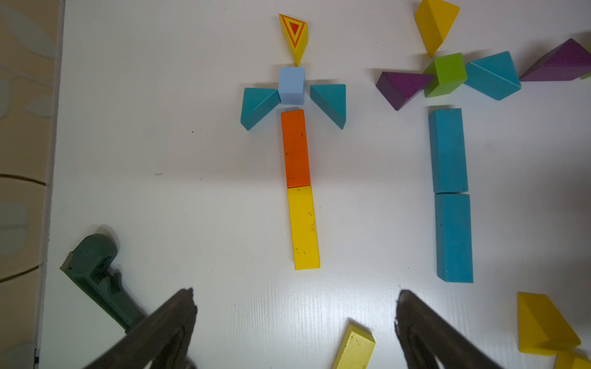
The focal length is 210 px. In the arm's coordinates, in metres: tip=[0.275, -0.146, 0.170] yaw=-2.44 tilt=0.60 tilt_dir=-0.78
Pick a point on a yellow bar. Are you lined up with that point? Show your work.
Yellow bar: at (304, 240)
Spot straight below the gripper: (303, 247)
Gap right in the picture ≈ 0.002 m
Gap up in the picture ≈ 0.007 m
Picture right, in the arm's axes = (cos(yaw), sin(yaw)) = (cos(-2.44), sin(-2.44)) = (-0.764, -0.645)
Picture up, in the arm's axes = (-sin(yaw), cos(yaw)) = (0.645, -0.764)
Move = gap right × picture right + gap up × picture up = 0.002 × (-0.764, -0.645) + 0.007 × (0.645, -0.764) = (0.003, -0.007) m
New position = tip + move = (0.275, -0.146) + (0.003, -0.007) = (0.278, -0.153) m
Length of the move = √(0.003² + (-0.007)²) = 0.008 m
Lined up (within 0.02 m)? 0.008 < 0.02, so yes
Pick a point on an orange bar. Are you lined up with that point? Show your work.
Orange bar: at (292, 118)
Spot straight below the gripper: (303, 247)
Gap right in the picture ≈ -0.012 m
Gap up in the picture ≈ 0.146 m
Picture right, in the arm's axes = (cos(yaw), sin(yaw)) = (cos(-2.44), sin(-2.44)) = (-0.764, -0.645)
Picture up, in the arm's axes = (-sin(yaw), cos(yaw)) = (0.645, -0.764)
Move = gap right × picture right + gap up × picture up = -0.012 × (-0.764, -0.645) + 0.146 × (0.645, -0.764) = (0.103, -0.104) m
New position = tip + move = (0.275, -0.146) + (0.103, -0.104) = (0.378, -0.250) m
Length of the move = √(0.103² + (-0.104)²) = 0.146 m
Lined up (within 0.02 m)? 0.146 ≥ 0.02, so no
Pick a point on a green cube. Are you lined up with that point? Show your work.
Green cube: at (448, 68)
Spot straight below the gripper: (303, 247)
Gap right in the picture ≈ 0.161 m
Gap up in the picture ≈ 0.183 m
Picture right, in the arm's axes = (cos(yaw), sin(yaw)) = (cos(-2.44), sin(-2.44)) = (-0.764, -0.645)
Picture up, in the arm's axes = (-sin(yaw), cos(yaw)) = (0.645, -0.764)
Move = gap right × picture right + gap up × picture up = 0.161 × (-0.764, -0.645) + 0.183 × (0.645, -0.764) = (-0.005, -0.244) m
New position = tip + move = (0.275, -0.146) + (-0.005, -0.244) = (0.270, -0.390) m
Length of the move = √((-0.005)² + (-0.244)²) = 0.244 m
Lined up (within 0.02 m)? 0.244 ≥ 0.02, so no
